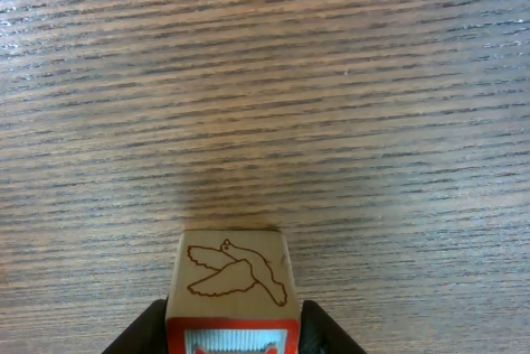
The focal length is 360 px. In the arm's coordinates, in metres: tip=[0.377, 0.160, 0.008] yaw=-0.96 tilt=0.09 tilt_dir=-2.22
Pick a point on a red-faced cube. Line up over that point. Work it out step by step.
Red-faced cube: at (230, 277)
Spot straight below the gripper: (235, 317)
Error right in the image: about -0.002 m
Error up in the image: about 0.015 m
Image right, in the arm's axes = (cos(yaw), sin(yaw)) = (cos(-0.96), sin(-0.96)) = (0.574, -0.819)
Image up, in the arm's axes = (-sin(yaw), cos(yaw)) = (0.819, 0.574)
Move = error right * image right + error up * image up = -0.002 * (0.574, -0.819) + 0.015 * (0.819, 0.574) = (0.011, 0.010) m
New position = tip + move = (0.377, 0.160) + (0.011, 0.010) = (0.388, 0.170) m
Distance to move = sqrt(0.011^2 + 0.010^2) = 0.015 m
Lined up already (within 0.02 m)? 0.015 < 0.02, so yes
